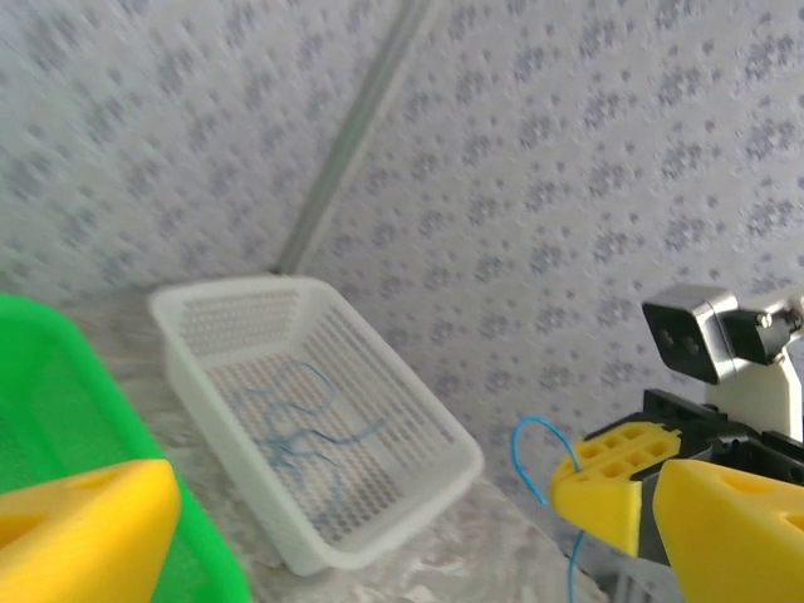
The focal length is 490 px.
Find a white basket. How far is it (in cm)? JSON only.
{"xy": [244, 338], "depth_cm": 63.7}
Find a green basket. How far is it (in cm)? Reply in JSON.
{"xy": [68, 421], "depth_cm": 41.9}
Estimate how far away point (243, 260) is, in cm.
81.4
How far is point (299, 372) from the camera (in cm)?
67.8
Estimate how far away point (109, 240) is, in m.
0.58
